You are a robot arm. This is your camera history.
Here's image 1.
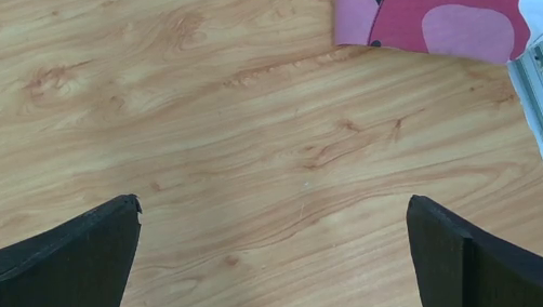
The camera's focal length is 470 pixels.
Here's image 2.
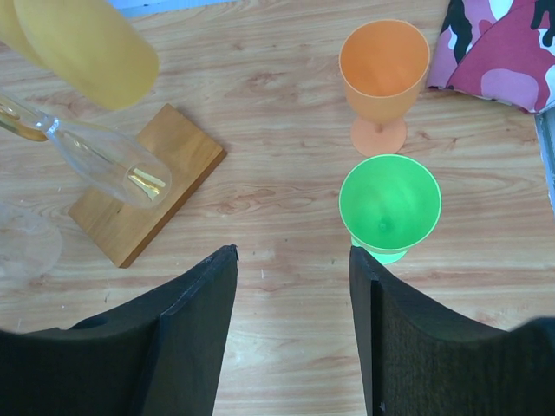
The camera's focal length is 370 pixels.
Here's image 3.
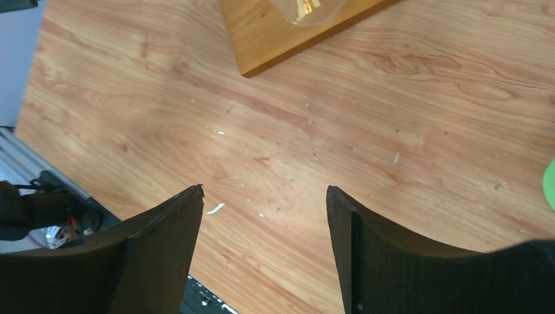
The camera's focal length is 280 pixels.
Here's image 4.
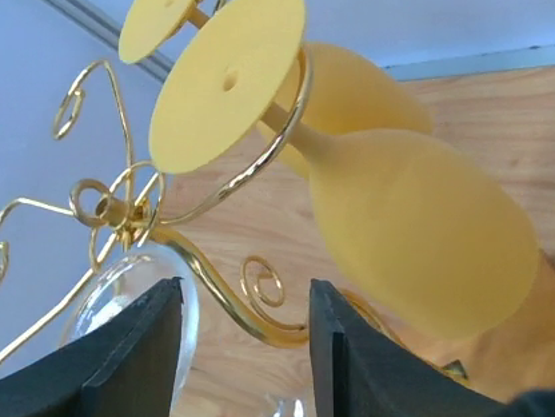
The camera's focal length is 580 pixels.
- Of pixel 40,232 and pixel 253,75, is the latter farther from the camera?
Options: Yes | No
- No
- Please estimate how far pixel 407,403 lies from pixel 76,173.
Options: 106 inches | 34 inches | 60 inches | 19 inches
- 34 inches
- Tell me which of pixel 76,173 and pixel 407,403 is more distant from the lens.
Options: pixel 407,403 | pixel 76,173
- pixel 76,173
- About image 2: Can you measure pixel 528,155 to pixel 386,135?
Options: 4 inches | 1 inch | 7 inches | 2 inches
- 7 inches
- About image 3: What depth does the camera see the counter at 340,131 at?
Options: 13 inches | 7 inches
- 13 inches
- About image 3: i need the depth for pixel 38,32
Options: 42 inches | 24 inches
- 24 inches
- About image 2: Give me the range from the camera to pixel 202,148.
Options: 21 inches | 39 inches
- 21 inches
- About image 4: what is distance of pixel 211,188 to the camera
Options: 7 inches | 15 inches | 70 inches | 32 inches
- 32 inches
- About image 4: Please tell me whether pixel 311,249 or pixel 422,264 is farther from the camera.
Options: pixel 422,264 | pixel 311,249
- pixel 311,249
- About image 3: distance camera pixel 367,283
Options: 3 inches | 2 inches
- 3 inches
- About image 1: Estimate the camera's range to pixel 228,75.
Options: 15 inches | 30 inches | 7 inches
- 15 inches
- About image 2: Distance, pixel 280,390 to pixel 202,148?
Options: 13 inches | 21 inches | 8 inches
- 13 inches
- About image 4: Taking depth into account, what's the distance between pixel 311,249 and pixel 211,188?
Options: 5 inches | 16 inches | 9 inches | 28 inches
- 9 inches
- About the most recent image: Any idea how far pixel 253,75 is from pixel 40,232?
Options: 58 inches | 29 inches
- 29 inches
